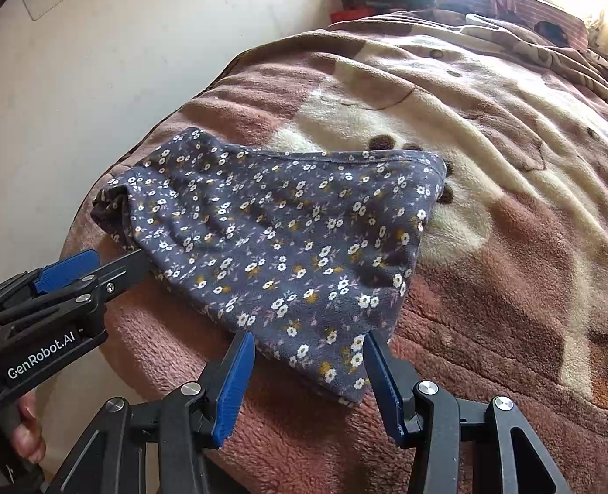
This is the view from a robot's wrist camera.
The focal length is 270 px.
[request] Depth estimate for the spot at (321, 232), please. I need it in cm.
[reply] roughly 22.3 cm
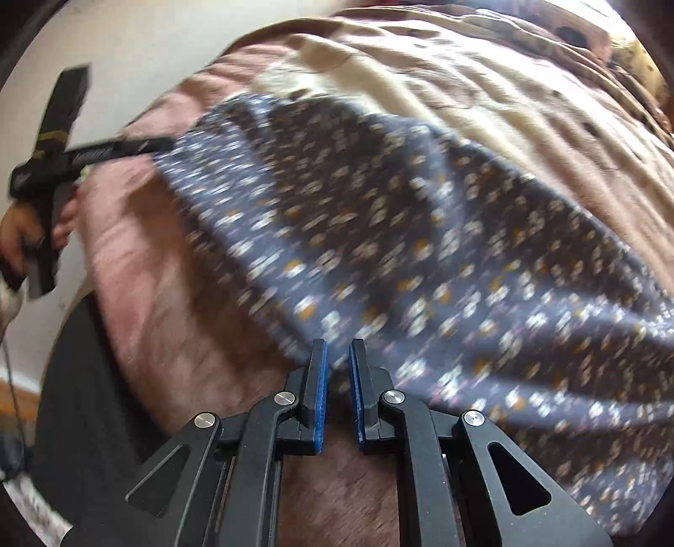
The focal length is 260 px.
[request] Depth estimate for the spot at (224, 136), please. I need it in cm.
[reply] roughly 23.2 cm
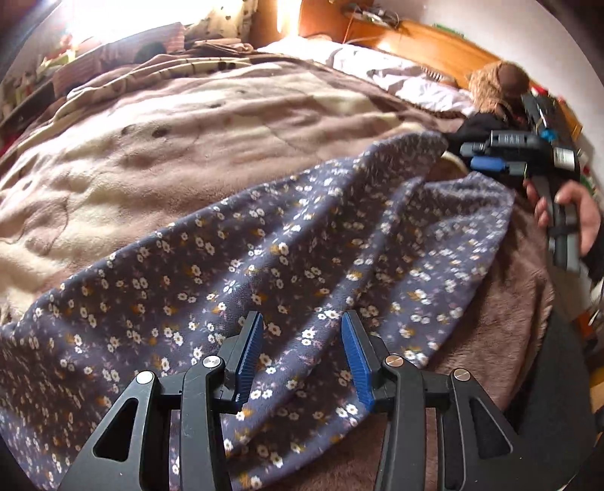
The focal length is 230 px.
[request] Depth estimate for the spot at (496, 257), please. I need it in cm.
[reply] roughly 19.6 cm
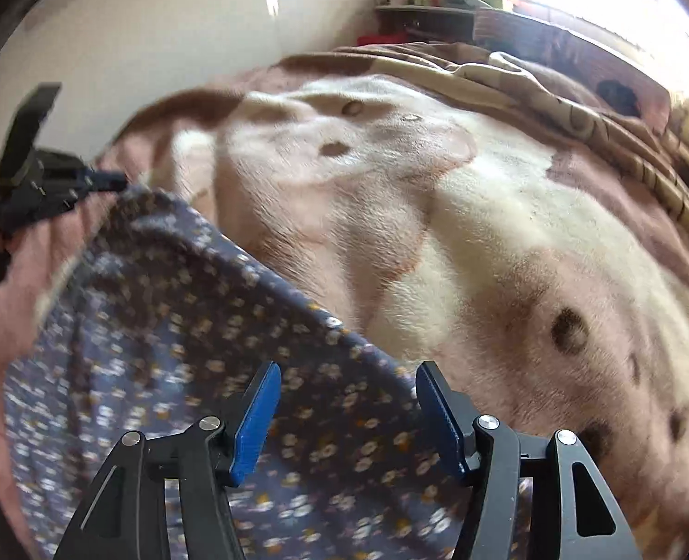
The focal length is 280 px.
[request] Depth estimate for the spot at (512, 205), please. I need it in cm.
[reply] roughly 22.3 cm
